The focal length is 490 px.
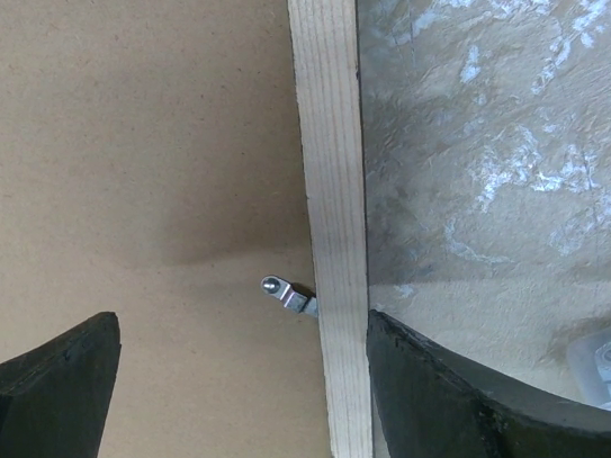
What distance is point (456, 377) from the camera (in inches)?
3.69

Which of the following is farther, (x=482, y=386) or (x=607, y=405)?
(x=607, y=405)

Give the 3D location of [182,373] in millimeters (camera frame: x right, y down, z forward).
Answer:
(-50, 58, 193)

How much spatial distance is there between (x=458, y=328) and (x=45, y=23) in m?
0.163

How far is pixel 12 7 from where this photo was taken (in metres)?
0.135

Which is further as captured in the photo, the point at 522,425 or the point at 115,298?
the point at 115,298

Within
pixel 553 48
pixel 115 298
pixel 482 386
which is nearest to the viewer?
pixel 482 386

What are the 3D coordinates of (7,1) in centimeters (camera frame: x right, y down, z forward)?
(-8.8, -6.7, 13.4)

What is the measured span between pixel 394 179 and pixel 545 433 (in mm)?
96

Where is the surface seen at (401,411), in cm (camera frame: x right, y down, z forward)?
(2.2, 4.3, 11.7)

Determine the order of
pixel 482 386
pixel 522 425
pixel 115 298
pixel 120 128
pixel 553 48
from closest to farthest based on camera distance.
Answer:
pixel 522 425 → pixel 482 386 → pixel 553 48 → pixel 120 128 → pixel 115 298

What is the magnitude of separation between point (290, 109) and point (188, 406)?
132 mm

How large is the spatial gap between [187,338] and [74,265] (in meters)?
0.051

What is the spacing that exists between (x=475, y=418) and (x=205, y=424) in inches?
6.02

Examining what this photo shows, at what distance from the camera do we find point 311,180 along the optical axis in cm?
14.1

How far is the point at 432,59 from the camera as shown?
5.24 inches

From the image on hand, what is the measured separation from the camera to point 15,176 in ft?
0.525

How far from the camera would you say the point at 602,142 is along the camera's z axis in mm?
139

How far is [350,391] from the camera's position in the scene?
17.6 centimetres

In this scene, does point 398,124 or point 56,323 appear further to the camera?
point 56,323

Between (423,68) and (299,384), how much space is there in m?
0.121

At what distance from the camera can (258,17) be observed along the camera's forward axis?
131mm

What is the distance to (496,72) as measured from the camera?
0.133 m
